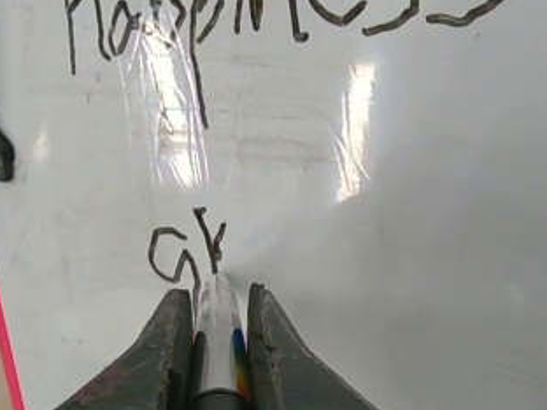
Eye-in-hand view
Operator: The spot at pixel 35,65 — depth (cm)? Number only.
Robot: 24
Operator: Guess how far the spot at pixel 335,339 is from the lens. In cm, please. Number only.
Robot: 21
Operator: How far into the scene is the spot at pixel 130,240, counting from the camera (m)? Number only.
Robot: 0.24
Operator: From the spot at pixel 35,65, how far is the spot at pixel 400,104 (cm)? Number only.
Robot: 13
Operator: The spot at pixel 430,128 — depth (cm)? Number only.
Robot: 18
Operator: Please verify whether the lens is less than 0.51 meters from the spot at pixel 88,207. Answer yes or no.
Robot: Yes.
